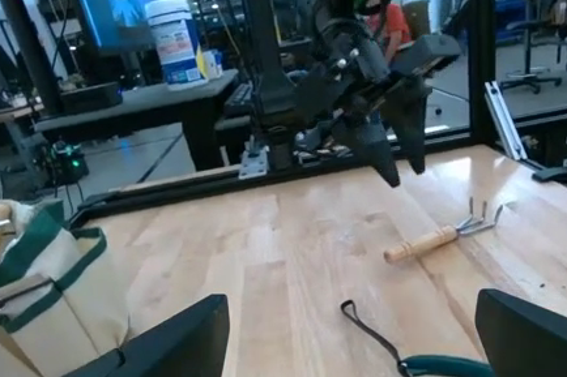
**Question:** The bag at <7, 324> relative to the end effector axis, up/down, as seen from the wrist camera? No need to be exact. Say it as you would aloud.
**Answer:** Ninety-seven millimetres down

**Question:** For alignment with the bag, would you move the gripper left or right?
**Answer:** Left

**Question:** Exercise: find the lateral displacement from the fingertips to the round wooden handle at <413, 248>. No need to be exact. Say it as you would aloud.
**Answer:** Ninety-seven millimetres right

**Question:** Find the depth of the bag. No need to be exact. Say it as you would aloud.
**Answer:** Two hundred seventy-nine millimetres

